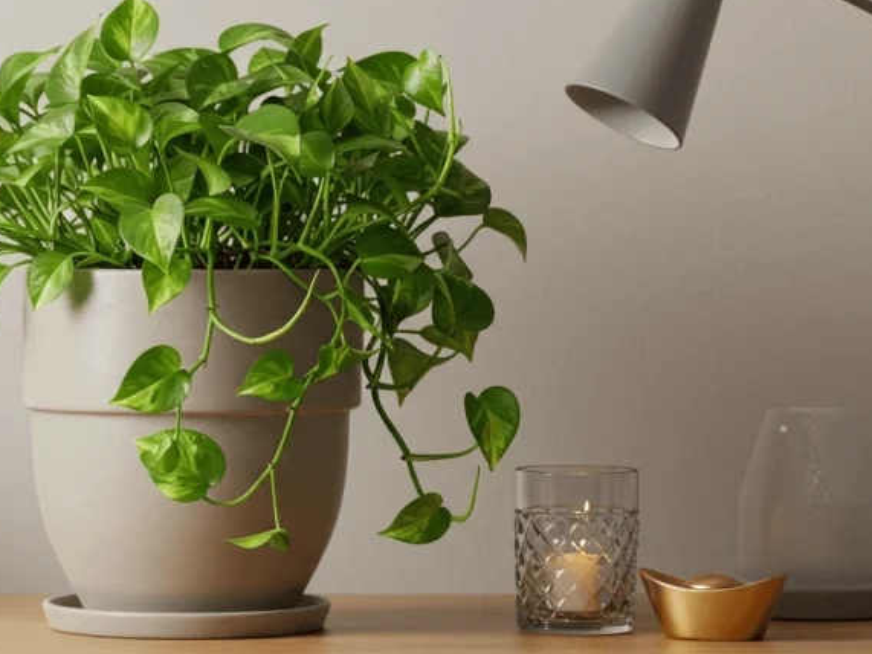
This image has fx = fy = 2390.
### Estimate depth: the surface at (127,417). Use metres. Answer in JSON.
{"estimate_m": 1.51}

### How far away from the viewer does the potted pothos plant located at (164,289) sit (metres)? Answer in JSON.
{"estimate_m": 1.45}

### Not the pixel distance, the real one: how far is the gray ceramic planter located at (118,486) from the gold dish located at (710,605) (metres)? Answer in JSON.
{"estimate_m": 0.39}

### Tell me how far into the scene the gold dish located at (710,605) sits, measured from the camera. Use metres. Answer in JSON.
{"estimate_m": 1.53}

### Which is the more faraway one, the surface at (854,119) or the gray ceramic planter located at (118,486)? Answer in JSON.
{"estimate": "surface at (854,119)"}

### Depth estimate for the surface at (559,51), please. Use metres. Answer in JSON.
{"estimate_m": 1.83}

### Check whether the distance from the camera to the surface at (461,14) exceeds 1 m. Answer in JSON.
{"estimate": true}

